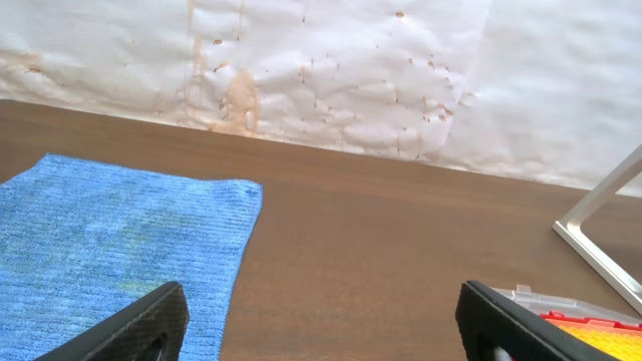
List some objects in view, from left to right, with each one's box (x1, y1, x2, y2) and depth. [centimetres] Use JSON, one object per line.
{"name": "blue towel", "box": [0, 154, 262, 360], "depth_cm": 32.3}
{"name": "clear plastic container", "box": [494, 285, 642, 326], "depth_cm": 34.5}
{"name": "white metal stand", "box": [553, 145, 642, 315], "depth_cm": 48.1}

